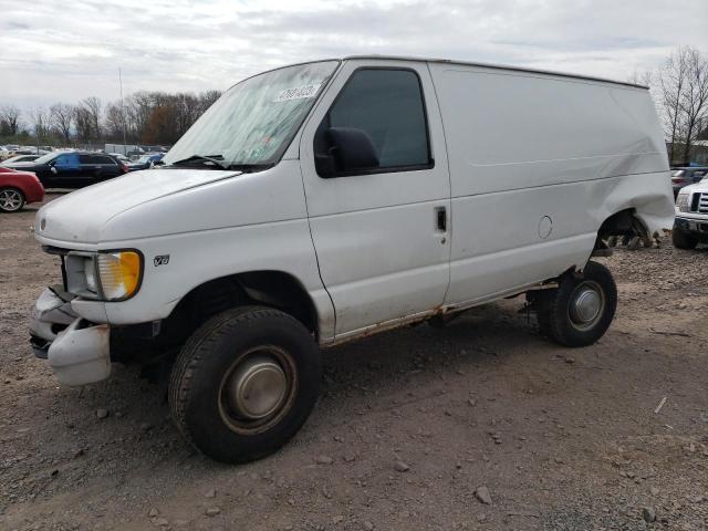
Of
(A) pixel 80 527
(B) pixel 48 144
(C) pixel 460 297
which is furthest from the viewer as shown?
(B) pixel 48 144

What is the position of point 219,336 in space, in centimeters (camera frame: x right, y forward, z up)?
(-68, 291, -36)

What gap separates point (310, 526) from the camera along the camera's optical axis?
271 centimetres

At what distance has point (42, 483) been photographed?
118 inches

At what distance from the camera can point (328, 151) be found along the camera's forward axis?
10.4 feet

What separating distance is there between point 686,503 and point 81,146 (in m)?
79.2

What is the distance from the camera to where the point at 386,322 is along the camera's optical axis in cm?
363

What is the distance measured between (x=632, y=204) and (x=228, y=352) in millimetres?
3764

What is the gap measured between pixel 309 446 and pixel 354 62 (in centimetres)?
225

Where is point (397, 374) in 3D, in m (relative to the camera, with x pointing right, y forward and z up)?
(0.33, 4.40, -0.83)

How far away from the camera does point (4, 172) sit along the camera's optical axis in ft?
48.7

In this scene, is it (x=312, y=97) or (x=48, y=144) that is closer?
(x=312, y=97)

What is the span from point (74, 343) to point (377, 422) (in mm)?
1837

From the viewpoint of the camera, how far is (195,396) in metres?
2.86

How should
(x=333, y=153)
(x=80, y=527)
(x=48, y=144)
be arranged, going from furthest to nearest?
(x=48, y=144) → (x=333, y=153) → (x=80, y=527)

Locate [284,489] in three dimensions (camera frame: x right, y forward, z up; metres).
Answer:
(-0.35, 2.95, -1.14)

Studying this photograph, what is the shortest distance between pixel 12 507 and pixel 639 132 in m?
5.20

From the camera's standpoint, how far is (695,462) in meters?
3.22

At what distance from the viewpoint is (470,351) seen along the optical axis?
491 cm

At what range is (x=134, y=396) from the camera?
3977mm

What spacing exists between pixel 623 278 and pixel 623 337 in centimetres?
293

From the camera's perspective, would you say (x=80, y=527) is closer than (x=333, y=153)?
Yes

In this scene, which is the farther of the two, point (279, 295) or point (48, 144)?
point (48, 144)
